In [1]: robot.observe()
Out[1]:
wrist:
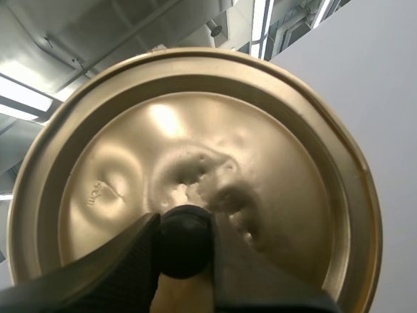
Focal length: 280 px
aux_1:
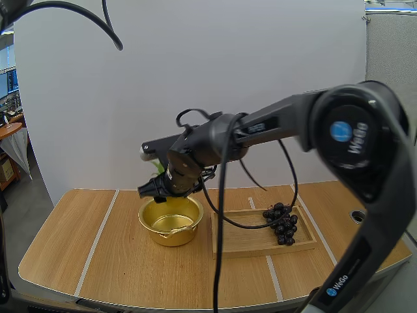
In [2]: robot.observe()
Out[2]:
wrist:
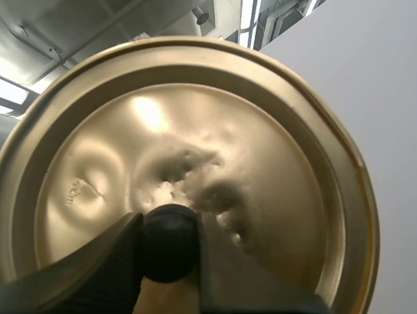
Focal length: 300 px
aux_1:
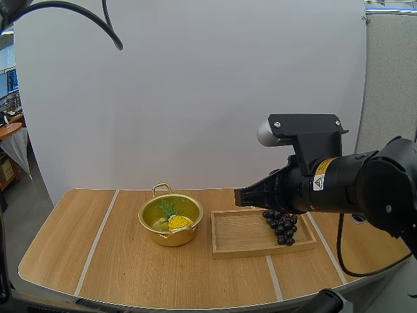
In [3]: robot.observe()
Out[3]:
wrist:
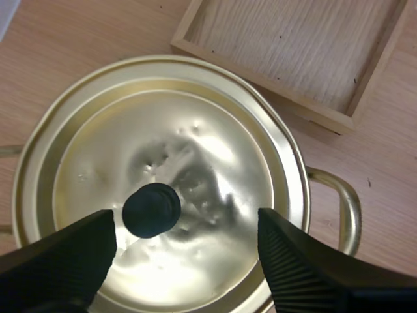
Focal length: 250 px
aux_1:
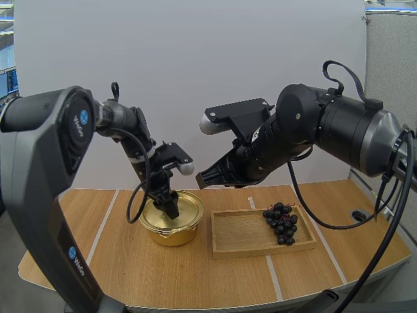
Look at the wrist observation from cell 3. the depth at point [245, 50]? 0.19 m
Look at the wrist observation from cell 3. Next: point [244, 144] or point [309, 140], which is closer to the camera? Point [244, 144]
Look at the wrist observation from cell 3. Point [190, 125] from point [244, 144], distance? 0.03 m
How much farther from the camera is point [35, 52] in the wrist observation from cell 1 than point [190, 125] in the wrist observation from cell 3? 1.43 m
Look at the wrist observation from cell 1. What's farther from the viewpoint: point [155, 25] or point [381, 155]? Point [155, 25]
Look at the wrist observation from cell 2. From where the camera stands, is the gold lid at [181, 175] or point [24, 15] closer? The gold lid at [181, 175]
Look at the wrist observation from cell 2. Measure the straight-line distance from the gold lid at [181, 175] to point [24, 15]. 1.75 m
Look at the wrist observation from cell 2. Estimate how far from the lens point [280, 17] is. 3.05 m
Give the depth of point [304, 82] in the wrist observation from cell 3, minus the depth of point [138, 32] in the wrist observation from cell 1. -1.56 m
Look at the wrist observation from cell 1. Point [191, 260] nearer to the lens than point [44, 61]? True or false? True
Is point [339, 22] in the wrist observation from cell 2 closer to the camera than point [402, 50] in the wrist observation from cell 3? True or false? False
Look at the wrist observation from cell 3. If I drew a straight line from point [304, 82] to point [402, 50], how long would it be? 0.09 m
